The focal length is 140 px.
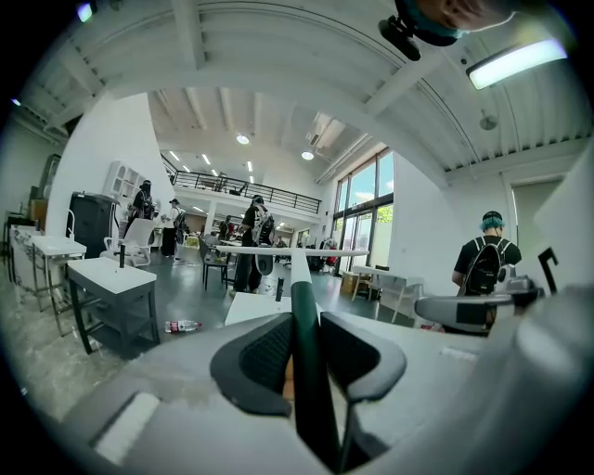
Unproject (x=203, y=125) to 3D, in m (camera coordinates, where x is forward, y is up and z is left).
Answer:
(4.700, 5.527, 4.637)

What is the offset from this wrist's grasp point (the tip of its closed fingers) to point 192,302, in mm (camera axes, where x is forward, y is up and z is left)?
(1216, -675, 1288)

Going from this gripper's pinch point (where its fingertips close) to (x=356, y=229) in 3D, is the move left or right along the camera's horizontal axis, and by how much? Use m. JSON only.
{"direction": "right", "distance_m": 1.867}

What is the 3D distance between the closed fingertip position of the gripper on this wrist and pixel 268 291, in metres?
2.445

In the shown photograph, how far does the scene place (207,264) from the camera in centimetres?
179.0

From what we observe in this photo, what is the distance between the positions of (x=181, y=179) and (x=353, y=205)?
8137 mm

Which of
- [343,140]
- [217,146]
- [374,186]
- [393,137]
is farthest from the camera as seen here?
[217,146]

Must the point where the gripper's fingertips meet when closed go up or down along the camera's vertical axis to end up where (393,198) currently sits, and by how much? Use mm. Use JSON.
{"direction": "up", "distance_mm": 1166}

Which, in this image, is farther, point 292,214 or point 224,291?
point 292,214

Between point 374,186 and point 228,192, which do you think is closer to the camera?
point 374,186

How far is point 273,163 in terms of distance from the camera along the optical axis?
6571mm

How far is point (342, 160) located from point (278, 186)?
10.814 feet

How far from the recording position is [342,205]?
18.107 feet

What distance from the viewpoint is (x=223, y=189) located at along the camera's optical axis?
6.307 metres

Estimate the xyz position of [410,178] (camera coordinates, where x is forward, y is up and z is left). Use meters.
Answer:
(2.399, 1.353, -2.354)

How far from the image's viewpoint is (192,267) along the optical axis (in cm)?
265.0

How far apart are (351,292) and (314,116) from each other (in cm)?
586.1

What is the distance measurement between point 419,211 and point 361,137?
9.952ft

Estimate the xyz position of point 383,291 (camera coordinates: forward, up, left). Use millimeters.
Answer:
(2554, -1046, -1709)

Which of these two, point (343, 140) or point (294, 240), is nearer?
point (343, 140)

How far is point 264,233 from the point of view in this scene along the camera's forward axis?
1.937m

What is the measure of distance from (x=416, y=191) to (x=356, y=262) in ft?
8.671

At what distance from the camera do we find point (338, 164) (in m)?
5.107

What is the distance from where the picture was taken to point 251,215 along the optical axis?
188.2cm

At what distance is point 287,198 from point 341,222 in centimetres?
285.2

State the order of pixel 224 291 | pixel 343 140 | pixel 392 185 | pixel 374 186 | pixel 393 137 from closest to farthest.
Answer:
pixel 393 137
pixel 224 291
pixel 392 185
pixel 374 186
pixel 343 140

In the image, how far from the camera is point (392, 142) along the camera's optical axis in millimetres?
1286
